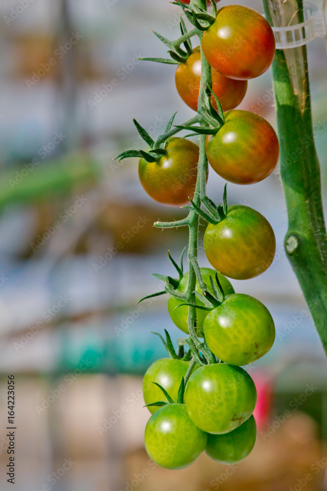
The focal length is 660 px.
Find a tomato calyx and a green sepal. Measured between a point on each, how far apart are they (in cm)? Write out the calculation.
Tomato calyx: at (213, 210), depth ~ 26.7 cm
Green sepal: at (198, 129), depth ~ 25.4 cm
Offset in the image plane ~ 3.1 cm
Depth offset = 26.7 - 25.4 = 1.3 cm
Distance = sqrt(offset in the image plane**2 + depth offset**2) = sqrt(3.1**2 + 1.3**2) = 3.4 cm
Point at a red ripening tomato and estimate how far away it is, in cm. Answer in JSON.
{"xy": [239, 43], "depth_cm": 26.0}
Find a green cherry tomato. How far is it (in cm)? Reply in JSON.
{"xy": [240, 243], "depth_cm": 26.0}
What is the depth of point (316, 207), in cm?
32.4
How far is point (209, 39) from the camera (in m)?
0.264
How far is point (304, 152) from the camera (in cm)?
32.0
